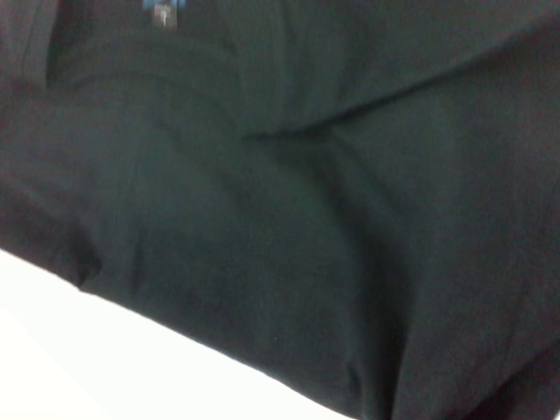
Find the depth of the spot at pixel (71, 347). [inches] I'd estimate 12.0 inches.
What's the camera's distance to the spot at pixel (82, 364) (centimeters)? Maybe 29.9 centimeters.
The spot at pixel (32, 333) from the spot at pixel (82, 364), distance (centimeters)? They're about 4.6 centimeters apart.
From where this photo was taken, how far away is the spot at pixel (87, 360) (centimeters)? I'd estimate 29.8 centimeters.
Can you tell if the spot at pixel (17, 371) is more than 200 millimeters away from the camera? Yes
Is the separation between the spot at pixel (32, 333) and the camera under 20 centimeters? No
